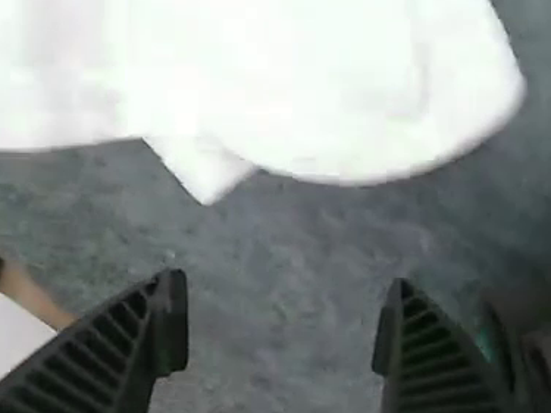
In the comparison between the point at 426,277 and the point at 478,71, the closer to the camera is the point at 478,71.
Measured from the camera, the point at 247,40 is nineteen centimetres away.
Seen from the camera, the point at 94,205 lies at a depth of twenty-one centimetres.
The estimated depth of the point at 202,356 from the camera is twenty-four centimetres.
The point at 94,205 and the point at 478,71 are twelve centimetres apart.
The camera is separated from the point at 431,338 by eleven centimetres.
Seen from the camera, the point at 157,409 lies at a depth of twenty-five centimetres.
